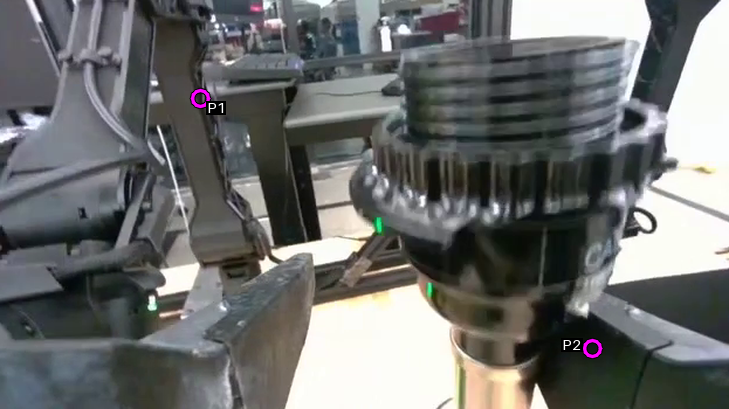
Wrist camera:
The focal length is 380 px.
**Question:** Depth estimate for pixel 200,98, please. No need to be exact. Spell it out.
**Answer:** fifteen inches

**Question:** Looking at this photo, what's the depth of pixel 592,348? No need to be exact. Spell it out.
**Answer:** three inches

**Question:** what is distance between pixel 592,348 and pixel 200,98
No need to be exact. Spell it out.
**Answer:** sixteen inches

